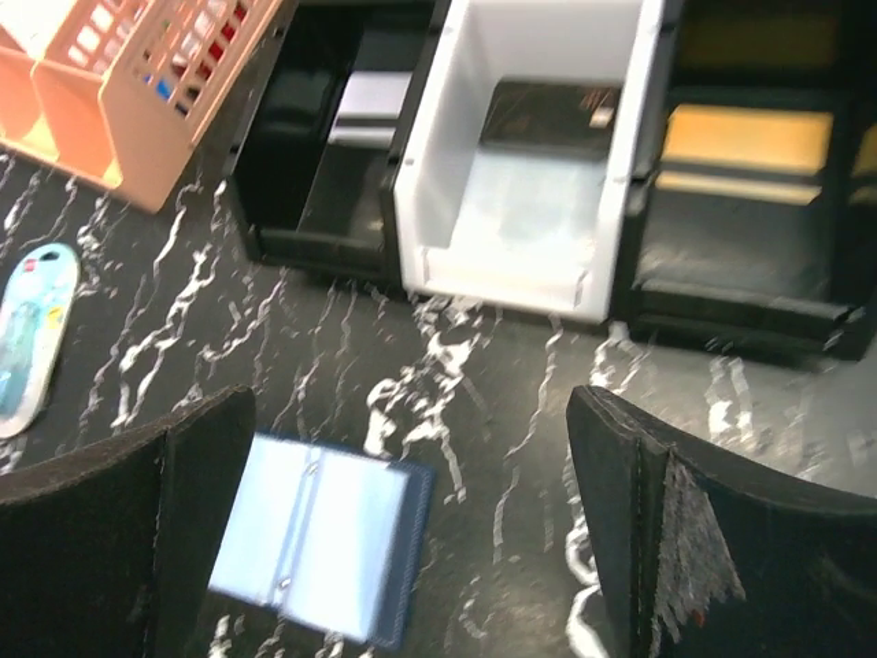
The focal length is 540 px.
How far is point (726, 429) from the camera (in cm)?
28.8
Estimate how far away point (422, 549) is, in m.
0.32
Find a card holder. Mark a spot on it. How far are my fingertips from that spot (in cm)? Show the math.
Where the fingertips would meet: pixel (410, 395), depth ≈ 14.9 cm
Card holder: pixel (326, 521), depth ≈ 32.6 cm
Forward = object depth - fingertip depth = 32.6 - 14.9 = 17.7 cm
Right of the fingertips ≈ -6.0 cm
Down from the fingertips ≈ 9.7 cm
Total distance = √(forward² + right² + down²) = √(17.7² + (-6.0)² + 9.7²) = 21.1 cm
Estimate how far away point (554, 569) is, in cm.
29.3
